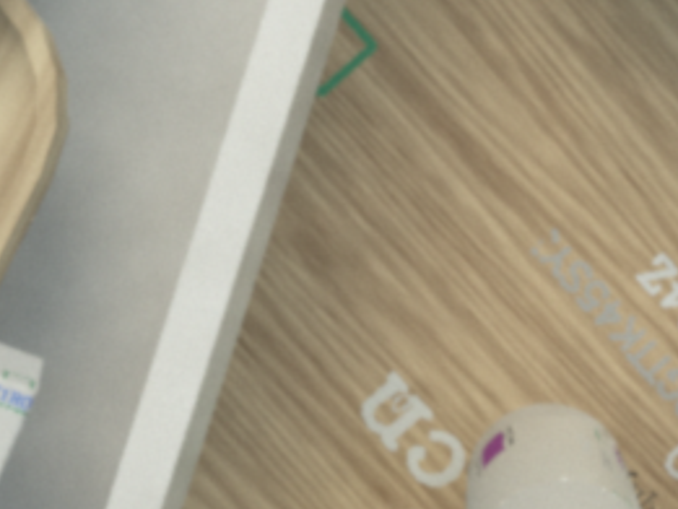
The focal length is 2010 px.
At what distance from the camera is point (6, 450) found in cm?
48.1

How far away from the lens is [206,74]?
0.571 meters

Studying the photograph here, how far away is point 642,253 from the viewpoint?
57.5cm

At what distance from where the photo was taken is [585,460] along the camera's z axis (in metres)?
0.523

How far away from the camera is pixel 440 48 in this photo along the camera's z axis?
1.866ft
